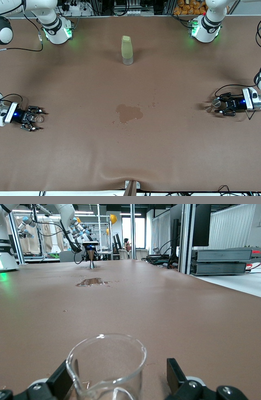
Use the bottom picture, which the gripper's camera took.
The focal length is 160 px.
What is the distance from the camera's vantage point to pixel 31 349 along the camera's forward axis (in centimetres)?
20.8

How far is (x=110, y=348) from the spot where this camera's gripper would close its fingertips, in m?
0.042

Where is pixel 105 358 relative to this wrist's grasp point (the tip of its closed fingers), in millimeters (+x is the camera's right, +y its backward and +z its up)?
(-20, -19, -6)

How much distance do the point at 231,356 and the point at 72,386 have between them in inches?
7.02

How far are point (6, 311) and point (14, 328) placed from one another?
10.8 centimetres

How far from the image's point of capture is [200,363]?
175 mm

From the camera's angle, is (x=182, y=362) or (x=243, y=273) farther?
(x=243, y=273)

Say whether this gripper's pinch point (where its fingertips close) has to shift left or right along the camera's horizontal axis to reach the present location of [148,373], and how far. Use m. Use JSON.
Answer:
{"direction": "right", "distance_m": 0.028}

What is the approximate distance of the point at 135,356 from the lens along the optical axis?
187 mm

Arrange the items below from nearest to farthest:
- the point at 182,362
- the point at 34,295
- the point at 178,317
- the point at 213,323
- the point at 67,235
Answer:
the point at 182,362, the point at 213,323, the point at 178,317, the point at 34,295, the point at 67,235

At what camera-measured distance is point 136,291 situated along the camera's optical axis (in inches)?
18.66

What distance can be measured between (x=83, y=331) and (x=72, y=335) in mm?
16

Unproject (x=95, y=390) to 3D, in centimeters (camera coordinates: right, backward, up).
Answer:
(-3.3, -14.3, -8.0)

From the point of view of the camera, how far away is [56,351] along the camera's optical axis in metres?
0.202

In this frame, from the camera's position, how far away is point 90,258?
40.98 inches

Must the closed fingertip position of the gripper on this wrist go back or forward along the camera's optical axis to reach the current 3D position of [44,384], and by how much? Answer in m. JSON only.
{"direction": "back", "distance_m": 0.058}

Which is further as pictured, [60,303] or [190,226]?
[190,226]

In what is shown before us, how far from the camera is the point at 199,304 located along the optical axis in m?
0.356

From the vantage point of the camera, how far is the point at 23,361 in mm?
186

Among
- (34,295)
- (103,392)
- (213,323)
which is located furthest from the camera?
(34,295)

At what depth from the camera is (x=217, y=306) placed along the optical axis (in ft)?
1.116

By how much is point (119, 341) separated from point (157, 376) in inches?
2.95

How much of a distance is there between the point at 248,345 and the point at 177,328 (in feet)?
0.307

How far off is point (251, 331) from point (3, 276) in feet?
3.420

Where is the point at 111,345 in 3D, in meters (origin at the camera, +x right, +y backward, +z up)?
(-0.026, -0.208, -0.057)

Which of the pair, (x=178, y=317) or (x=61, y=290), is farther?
(x=61, y=290)

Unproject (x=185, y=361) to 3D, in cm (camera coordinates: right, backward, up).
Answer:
(6.2, -17.9, -6.7)
